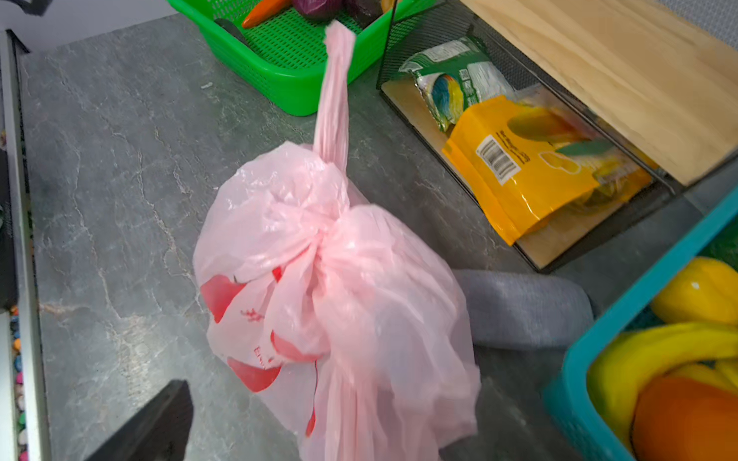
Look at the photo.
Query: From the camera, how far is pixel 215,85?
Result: 436 millimetres
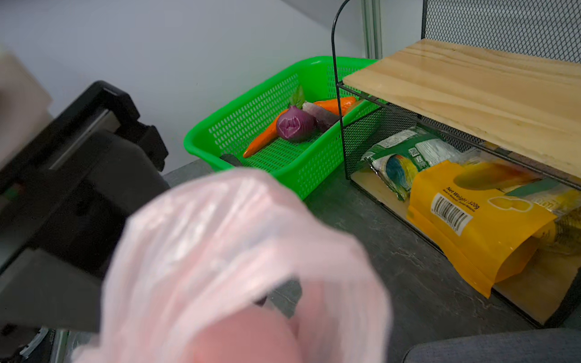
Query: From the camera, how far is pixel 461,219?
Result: 293 millimetres
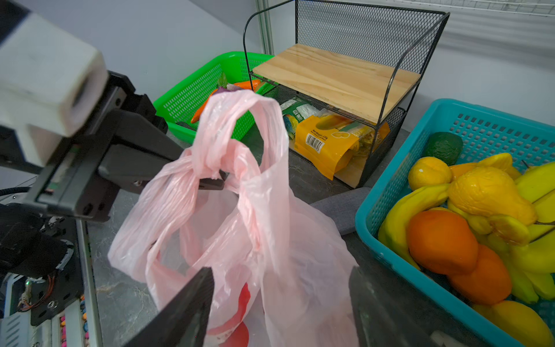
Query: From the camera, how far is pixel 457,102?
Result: 379 millimetres
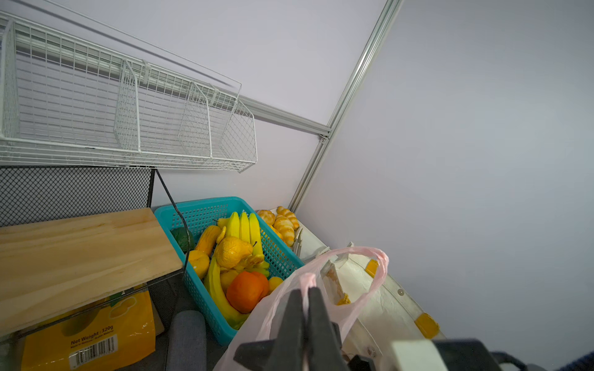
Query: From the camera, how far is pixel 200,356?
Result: 372 millimetres
